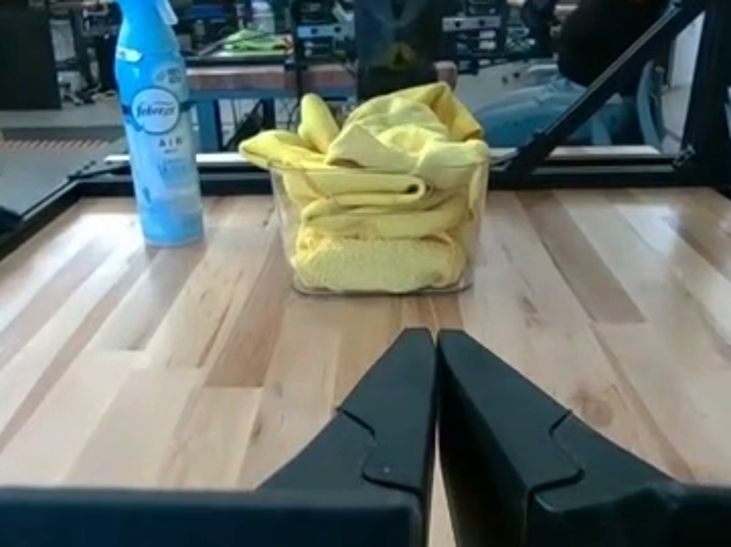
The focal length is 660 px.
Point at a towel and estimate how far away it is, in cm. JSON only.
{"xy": [381, 179], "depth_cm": 47.8}
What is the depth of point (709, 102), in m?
0.724
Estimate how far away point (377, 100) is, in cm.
52.4
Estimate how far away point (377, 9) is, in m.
0.522
